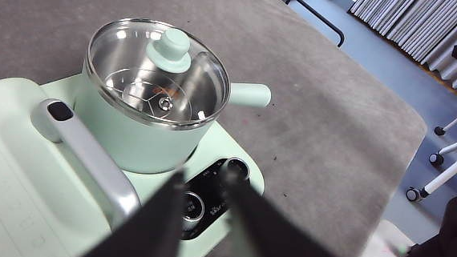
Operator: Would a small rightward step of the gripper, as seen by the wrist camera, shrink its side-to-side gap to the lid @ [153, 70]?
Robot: no
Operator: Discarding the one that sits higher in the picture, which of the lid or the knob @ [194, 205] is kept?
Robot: the knob
